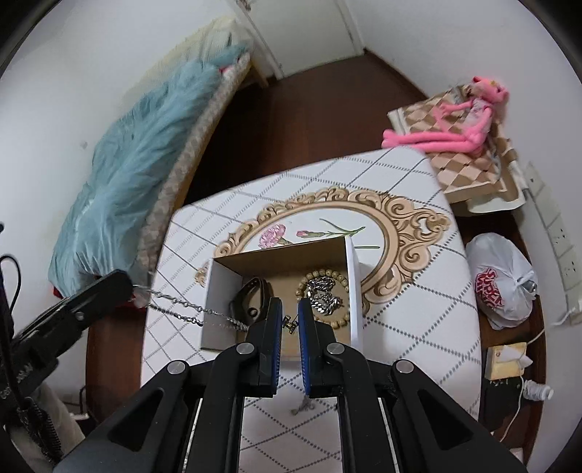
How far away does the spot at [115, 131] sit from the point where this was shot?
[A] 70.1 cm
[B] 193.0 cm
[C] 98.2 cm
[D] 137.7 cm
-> [D] 137.7 cm
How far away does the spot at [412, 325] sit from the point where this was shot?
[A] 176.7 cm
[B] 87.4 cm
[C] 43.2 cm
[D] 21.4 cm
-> [D] 21.4 cm
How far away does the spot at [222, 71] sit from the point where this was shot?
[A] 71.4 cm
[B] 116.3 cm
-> [B] 116.3 cm
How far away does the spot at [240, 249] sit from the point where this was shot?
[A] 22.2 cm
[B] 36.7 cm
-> [B] 36.7 cm
